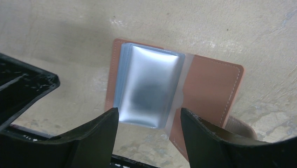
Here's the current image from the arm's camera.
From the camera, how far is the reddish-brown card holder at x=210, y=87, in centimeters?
13.6
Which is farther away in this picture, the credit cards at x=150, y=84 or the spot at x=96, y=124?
credit cards at x=150, y=84
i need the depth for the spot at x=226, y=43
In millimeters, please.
171
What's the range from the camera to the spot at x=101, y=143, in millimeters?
94
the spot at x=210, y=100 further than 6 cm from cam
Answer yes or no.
Yes
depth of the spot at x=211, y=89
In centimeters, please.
13.4
